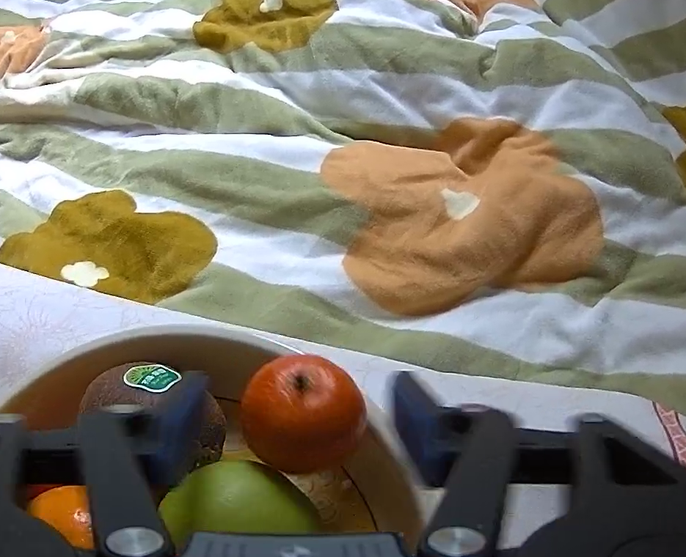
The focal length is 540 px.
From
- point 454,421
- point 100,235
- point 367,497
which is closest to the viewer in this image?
point 454,421

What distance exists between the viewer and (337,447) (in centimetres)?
12.6

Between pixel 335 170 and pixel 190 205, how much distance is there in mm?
158

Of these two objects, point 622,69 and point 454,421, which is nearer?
point 454,421

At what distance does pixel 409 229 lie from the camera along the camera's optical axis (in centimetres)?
49.7

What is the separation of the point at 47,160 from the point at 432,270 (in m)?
0.55

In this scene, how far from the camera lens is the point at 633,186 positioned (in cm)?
48.3

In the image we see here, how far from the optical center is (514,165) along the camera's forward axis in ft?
1.72

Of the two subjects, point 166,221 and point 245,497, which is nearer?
point 245,497

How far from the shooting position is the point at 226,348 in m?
0.20

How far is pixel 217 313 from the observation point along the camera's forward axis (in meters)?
0.47

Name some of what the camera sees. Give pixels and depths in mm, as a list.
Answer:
- kiwi (139, 390): 174 mm
- orange (304, 412): 123 mm
- bowl (392, 486): 170 mm

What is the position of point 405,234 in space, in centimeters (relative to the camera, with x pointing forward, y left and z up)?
(49.5, -5.7, 3.9)

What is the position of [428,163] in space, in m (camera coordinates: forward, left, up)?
(0.552, -0.089, 0.117)

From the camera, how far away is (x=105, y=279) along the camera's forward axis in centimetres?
52.5

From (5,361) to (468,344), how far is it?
1.107 feet

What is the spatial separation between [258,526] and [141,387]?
0.221 ft

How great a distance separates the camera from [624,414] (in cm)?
22.4
